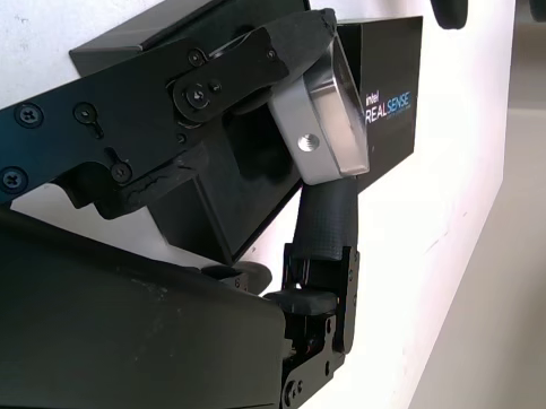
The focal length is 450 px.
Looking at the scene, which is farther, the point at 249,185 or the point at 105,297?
the point at 249,185

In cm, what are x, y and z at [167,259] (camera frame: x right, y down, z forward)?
(-4.7, 2.4, 19.5)

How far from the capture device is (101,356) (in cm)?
6.1

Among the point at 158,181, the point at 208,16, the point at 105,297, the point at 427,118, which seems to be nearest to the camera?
the point at 105,297

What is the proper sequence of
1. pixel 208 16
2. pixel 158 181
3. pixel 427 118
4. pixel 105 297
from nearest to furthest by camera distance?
pixel 105 297
pixel 158 181
pixel 208 16
pixel 427 118

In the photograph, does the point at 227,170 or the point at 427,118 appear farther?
the point at 427,118

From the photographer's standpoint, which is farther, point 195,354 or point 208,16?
point 208,16

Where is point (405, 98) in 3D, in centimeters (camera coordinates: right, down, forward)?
(8.6, -6.9, 29.2)

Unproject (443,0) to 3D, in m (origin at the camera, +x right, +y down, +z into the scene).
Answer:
(0.111, -0.133, 0.290)

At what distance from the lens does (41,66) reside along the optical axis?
0.136m

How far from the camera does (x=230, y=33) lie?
5.95 inches

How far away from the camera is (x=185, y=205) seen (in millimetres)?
160

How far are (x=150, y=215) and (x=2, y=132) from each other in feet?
0.397

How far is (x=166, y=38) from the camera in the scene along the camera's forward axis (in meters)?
0.130

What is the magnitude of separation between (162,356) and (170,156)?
0.036 m

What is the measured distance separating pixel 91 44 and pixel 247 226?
84 millimetres

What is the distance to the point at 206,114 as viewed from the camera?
0.290 ft

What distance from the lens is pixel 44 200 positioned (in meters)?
0.144

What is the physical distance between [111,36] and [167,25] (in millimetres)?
23

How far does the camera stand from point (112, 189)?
0.078 metres

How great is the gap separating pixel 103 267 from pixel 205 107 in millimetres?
40

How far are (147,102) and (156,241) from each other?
0.116 meters

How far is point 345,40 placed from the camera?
23.2 cm
